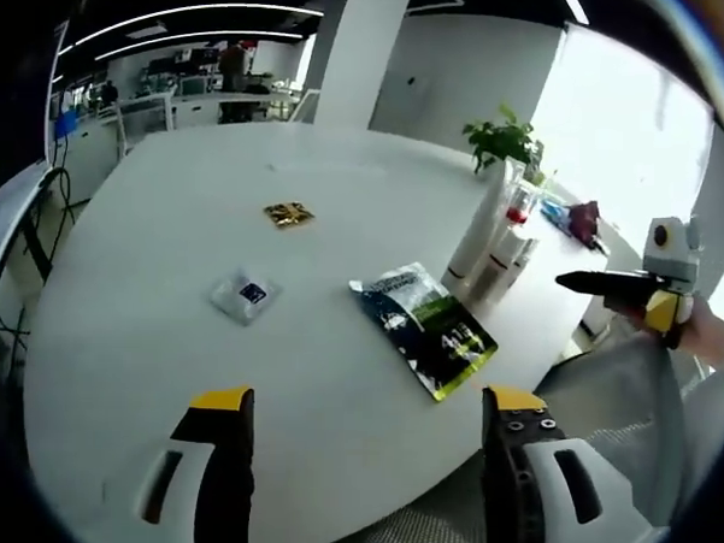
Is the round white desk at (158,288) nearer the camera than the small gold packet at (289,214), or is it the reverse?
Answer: round white desk
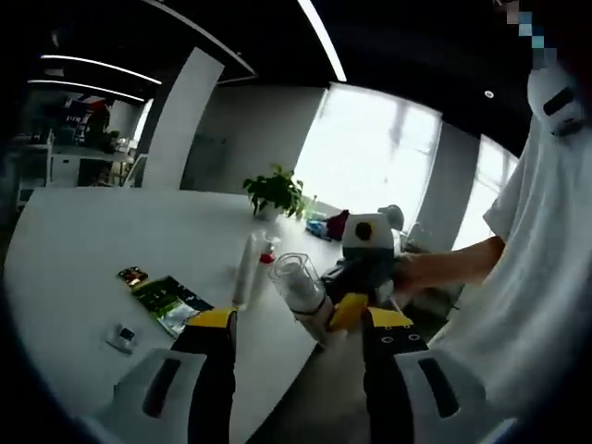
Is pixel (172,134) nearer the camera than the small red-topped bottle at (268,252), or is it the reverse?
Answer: small red-topped bottle at (268,252)
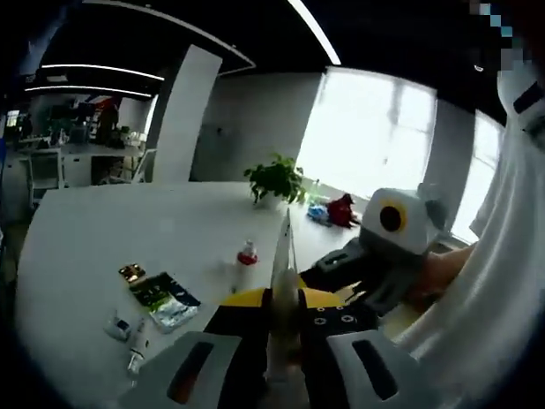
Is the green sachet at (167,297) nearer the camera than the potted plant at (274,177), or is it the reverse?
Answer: green sachet
